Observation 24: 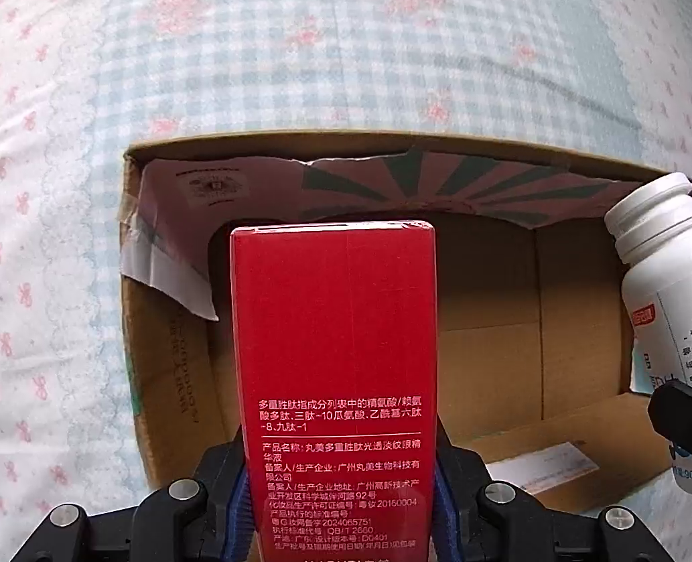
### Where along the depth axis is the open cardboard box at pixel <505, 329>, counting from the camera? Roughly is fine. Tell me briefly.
25 centimeters from the camera.

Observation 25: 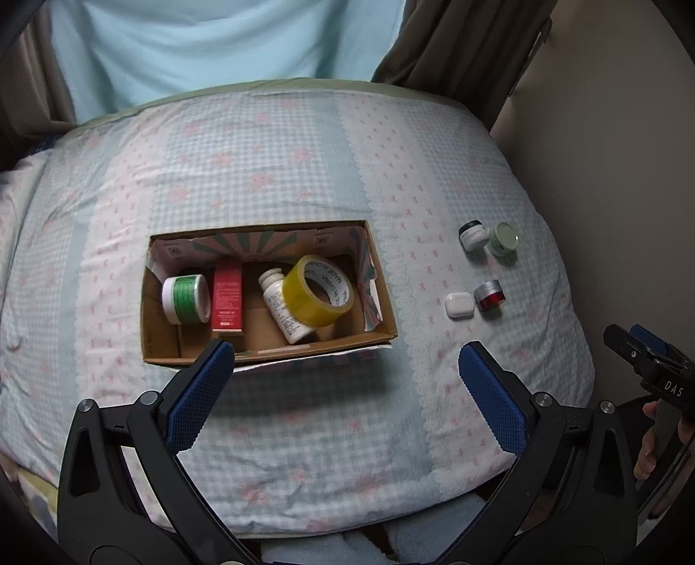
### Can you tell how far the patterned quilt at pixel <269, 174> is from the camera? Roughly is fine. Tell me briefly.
Maybe 49 centimeters.

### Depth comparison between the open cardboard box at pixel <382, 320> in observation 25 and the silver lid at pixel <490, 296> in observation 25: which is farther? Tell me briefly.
That would be the silver lid.

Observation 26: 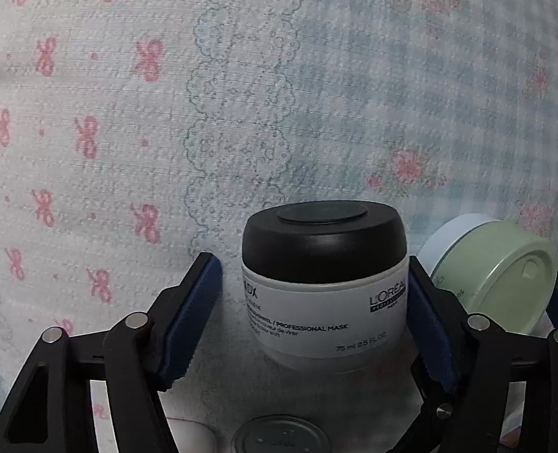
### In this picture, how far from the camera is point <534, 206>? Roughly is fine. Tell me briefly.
Roughly 14 centimeters.

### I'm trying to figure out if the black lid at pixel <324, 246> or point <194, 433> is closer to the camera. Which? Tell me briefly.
Closer: the black lid at pixel <324, 246>

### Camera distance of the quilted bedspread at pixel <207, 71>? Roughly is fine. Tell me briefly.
Close to 10 centimeters.

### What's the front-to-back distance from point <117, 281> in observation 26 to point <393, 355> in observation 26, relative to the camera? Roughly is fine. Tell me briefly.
The gap is 3 centimeters.

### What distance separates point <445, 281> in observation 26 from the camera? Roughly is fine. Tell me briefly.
Around 11 centimeters.

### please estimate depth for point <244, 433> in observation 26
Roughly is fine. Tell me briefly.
The camera is 15 centimeters from point <244, 433> in observation 26.

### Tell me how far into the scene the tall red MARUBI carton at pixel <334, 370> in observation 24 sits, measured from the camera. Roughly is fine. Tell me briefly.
Looks like 8 centimeters.

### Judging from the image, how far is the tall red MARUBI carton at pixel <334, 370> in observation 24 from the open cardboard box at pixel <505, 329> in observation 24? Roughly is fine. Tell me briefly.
Around 20 centimeters, point to point.

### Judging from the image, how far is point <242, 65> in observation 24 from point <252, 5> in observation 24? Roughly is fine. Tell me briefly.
~5 centimeters

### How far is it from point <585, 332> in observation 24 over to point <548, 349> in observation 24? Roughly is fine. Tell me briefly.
It's about 4 centimeters.

